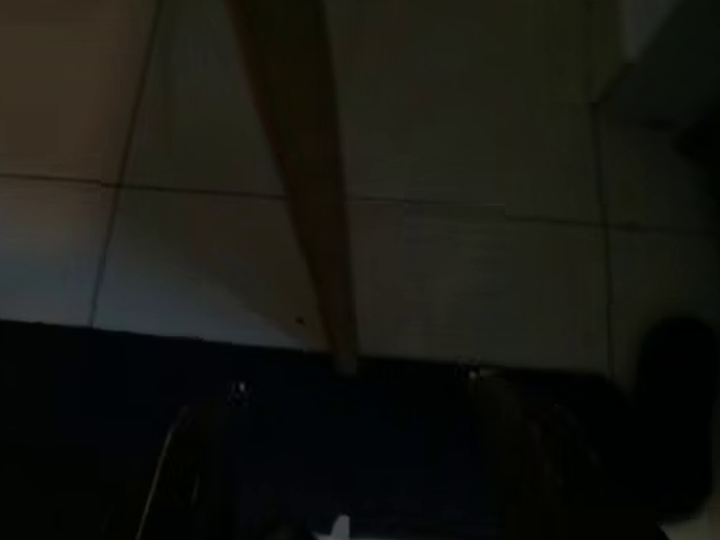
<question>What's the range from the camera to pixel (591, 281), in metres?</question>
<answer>0.611 m</answer>
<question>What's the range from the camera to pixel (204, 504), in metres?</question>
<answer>0.076 m</answer>
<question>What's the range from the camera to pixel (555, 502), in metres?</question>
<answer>0.079 m</answer>
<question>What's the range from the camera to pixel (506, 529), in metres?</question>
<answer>0.094 m</answer>
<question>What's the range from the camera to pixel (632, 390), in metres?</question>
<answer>0.576 m</answer>
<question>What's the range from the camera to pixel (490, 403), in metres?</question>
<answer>0.103 m</answer>
